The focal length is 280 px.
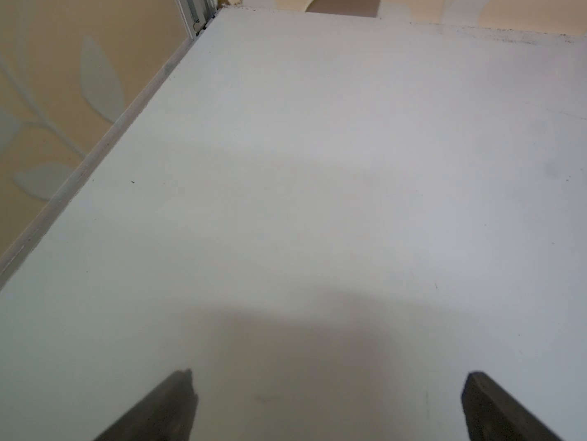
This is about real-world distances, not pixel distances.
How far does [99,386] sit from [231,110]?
20.2 centimetres

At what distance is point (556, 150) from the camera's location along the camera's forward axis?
195 mm

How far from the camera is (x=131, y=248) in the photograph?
187mm

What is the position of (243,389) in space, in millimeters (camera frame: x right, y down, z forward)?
(-23, 77, 136)

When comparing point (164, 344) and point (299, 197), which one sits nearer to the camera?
point (164, 344)

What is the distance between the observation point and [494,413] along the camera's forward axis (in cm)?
6.9

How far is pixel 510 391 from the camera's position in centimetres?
11.9

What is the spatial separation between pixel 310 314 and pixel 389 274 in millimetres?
51

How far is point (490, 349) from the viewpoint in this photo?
13.0cm

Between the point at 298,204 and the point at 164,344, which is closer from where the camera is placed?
the point at 164,344

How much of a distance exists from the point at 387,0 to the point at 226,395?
0.418 m

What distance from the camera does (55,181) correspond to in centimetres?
27.9

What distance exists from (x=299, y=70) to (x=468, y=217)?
20.6 centimetres

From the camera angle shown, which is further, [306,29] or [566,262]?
[306,29]

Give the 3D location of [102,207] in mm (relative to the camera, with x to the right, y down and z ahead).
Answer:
(-127, -8, 206)

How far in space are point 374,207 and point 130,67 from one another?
0.312m

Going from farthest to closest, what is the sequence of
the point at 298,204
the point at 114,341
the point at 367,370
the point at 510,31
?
the point at 510,31, the point at 298,204, the point at 114,341, the point at 367,370

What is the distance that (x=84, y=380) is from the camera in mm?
148

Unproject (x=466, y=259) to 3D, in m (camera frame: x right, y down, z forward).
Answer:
(0.107, 0.022, 0.157)

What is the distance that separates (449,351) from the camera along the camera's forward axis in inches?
5.21

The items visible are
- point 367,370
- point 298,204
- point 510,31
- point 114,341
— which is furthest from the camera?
point 510,31

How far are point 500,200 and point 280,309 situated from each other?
0.539 ft

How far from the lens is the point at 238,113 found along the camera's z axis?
0.823 ft
